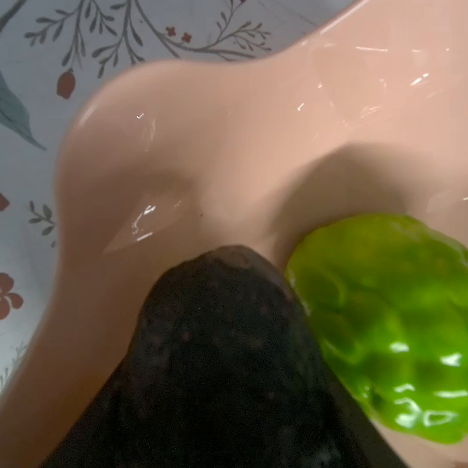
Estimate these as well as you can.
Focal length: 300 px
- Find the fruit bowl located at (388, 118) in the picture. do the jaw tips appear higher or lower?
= lower
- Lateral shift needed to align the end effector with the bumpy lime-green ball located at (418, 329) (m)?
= right by 0.059
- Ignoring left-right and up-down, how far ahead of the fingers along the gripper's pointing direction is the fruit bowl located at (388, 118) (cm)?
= 4.9
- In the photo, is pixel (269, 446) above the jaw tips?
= no
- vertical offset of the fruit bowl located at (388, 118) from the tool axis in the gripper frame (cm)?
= up by 6.3
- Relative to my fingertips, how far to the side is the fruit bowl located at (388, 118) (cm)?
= right by 6.3
